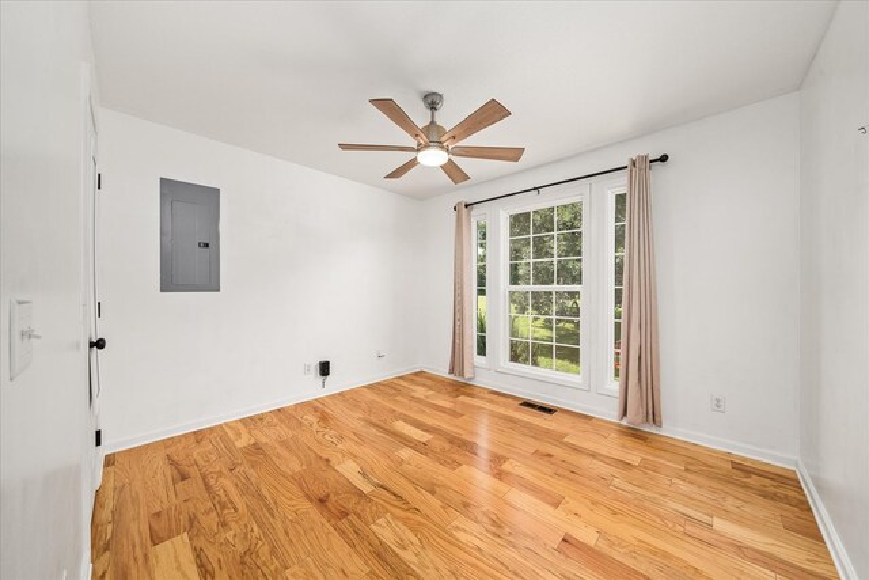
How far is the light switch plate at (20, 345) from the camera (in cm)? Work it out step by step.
Opposite edges: (18, 299), (17, 377)
Physical size ≈ 13.1 cm
Size in the image = √((18 - 17)² + (377 - 299)²) = 78 px
Focal length ≈ 330 px
Distance = focal length × physical size / size in the image = 330 × 13.1 / 78 = 55.4 cm
